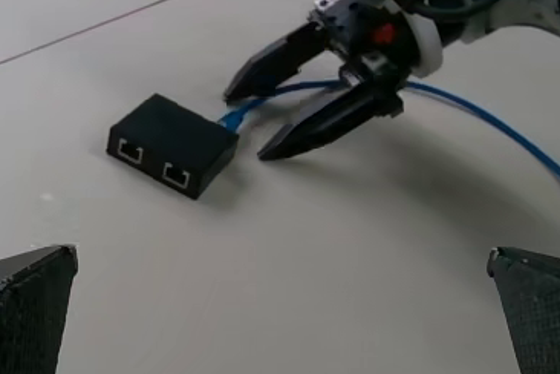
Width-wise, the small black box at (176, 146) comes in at 5.8 cm.
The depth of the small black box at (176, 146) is 31.3 cm.
